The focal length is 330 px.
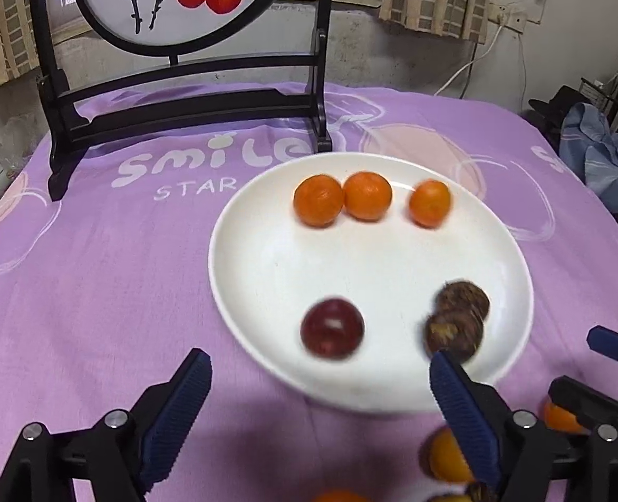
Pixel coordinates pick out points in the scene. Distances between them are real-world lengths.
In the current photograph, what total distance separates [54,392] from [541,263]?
0.451 metres

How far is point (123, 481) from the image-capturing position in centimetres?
4.8

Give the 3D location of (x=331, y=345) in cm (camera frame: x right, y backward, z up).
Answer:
(1.3, -18.2, -5.4)

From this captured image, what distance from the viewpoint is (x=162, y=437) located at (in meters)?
0.069

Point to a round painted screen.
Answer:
[187, 96]

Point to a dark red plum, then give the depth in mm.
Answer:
[332, 328], 181 mm

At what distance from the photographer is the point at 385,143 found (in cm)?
38.2

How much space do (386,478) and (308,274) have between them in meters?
0.157

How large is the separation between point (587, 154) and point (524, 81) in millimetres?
430

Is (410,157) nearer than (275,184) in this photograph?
No

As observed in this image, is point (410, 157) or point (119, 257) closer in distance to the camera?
point (119, 257)

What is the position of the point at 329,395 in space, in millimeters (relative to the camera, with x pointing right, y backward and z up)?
(10, -159, -76)

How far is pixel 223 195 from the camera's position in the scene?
302 millimetres

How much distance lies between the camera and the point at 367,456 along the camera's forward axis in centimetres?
16.5

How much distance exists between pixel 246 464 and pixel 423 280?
0.190m

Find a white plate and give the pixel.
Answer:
(324, 259)

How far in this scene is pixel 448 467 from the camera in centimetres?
13.8

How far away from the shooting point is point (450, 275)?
256mm

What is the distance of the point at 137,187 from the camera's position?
0.311 meters
